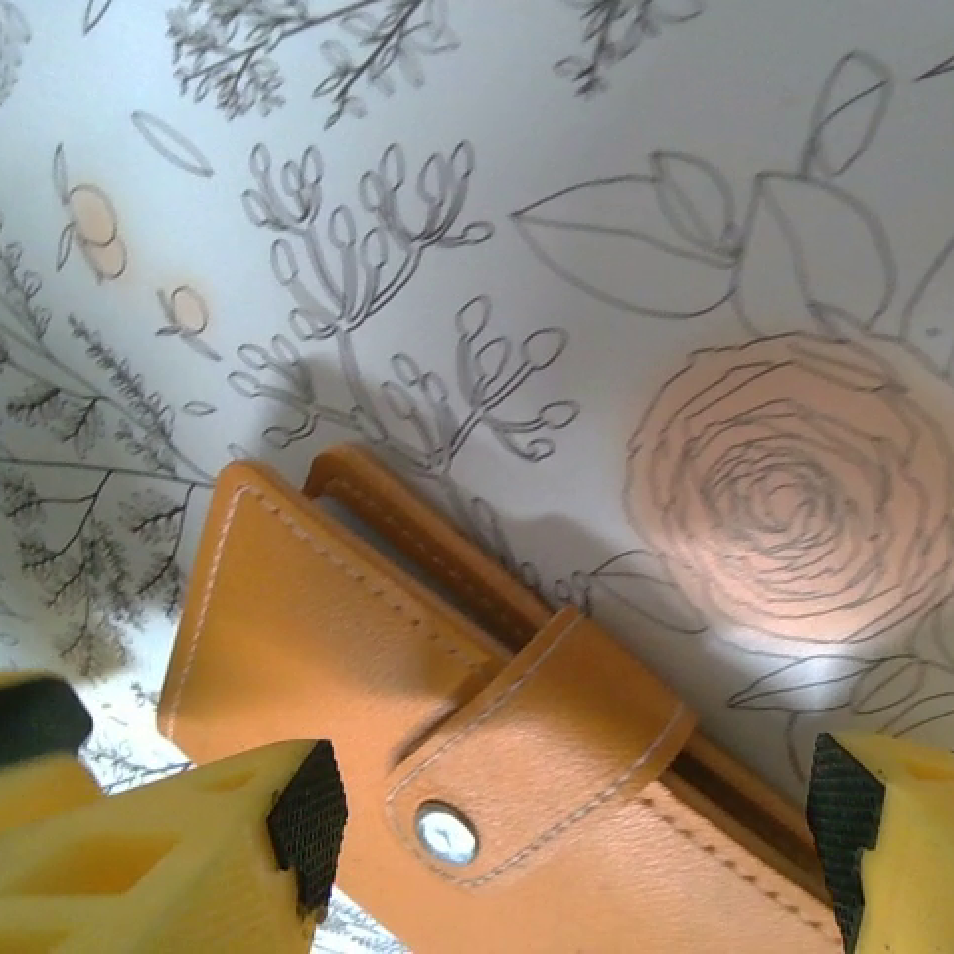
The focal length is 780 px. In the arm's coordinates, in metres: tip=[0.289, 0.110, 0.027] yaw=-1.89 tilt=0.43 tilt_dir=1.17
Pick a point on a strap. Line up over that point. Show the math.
Strap: at (569, 734)
Where the gripper would land: (578, 772)
Error right in the image ≈ -0.002 m
Error up in the image ≈ 0.005 m
Image right, in the arm's axes = (cos(yaw), sin(yaw)) = (cos(-1.89), sin(-1.89)) = (-0.314, -0.949)
Image up, in the arm's axes = (-sin(yaw), cos(yaw)) = (0.949, -0.314)
Move = error right × image right + error up × image up = -0.002 × (-0.314, -0.949) + 0.005 × (0.949, -0.314) = (0.005, 0.000) m
Goal = tip + move = (0.289, 0.110) + (0.005, 0.000) = (0.294, 0.110) m
Distance to move = √(0.005² + 0.000²) = 0.005 m
Lined up to begin with (within 0.02 m)? 0.005 < 0.02, so yes
